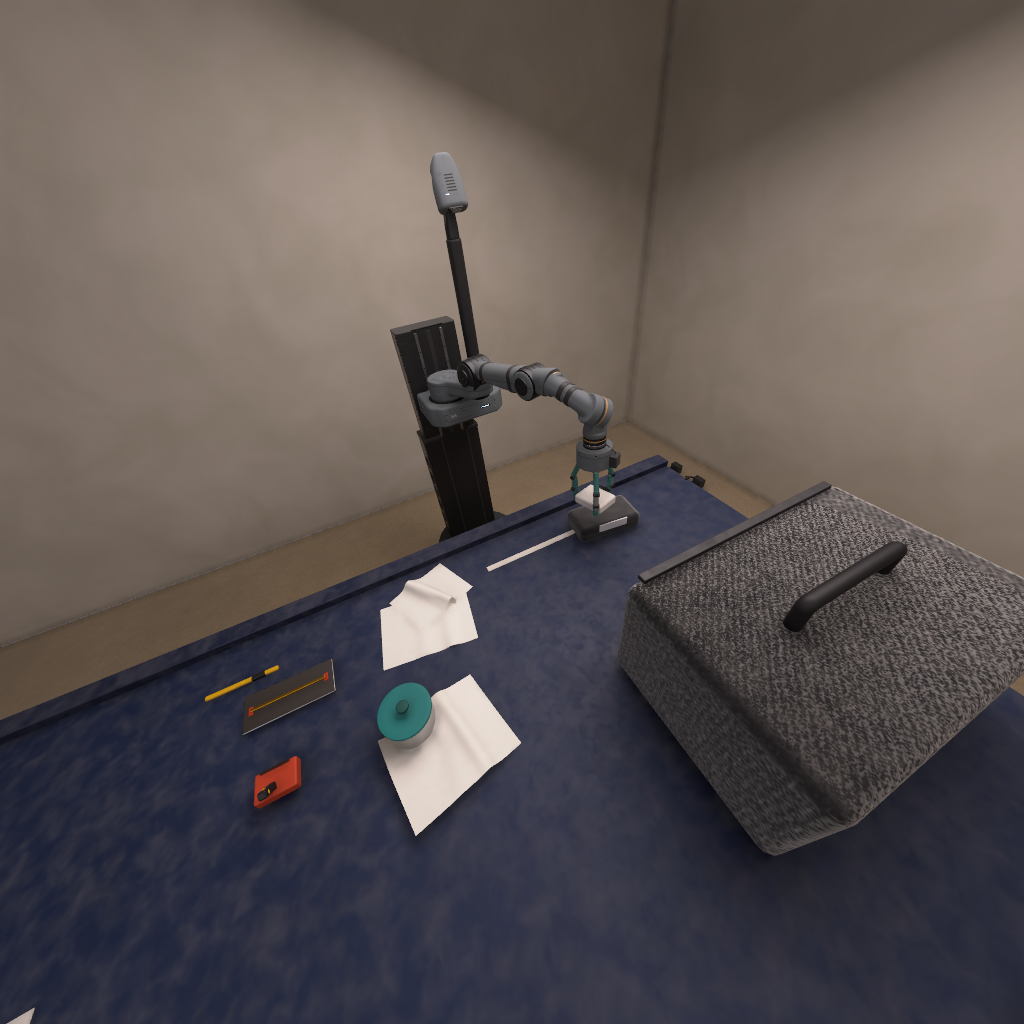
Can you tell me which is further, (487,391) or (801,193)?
(801,193)

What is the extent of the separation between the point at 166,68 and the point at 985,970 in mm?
3029

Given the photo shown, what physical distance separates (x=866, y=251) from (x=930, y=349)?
472 mm

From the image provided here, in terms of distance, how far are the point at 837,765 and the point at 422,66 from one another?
260.3 cm

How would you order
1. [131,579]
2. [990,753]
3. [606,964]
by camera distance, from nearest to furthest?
[606,964]
[990,753]
[131,579]

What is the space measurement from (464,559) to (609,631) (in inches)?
20.19

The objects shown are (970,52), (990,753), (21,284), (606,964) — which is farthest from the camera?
(21,284)

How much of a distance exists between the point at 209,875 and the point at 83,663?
213.1 centimetres

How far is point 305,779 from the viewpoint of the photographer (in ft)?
2.643

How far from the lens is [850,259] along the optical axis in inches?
61.75

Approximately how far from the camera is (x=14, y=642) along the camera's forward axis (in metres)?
2.132

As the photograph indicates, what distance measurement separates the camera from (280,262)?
172.4cm

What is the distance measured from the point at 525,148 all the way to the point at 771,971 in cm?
287.7

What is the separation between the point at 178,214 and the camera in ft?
4.956

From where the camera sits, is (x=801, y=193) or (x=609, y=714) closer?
(x=609, y=714)

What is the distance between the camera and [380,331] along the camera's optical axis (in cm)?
206.1

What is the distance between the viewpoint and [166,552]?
2.221 meters

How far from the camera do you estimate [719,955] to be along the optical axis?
0.569 meters

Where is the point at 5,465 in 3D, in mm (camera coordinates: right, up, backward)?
(-2324, 213, -1703)

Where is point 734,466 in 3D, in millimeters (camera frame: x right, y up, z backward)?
(1474, 301, -2460)

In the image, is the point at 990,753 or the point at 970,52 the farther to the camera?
the point at 970,52

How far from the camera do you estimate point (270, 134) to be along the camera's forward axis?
1498 mm

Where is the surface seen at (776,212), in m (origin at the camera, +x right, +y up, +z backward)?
(1.242, 1.406, -1.743)
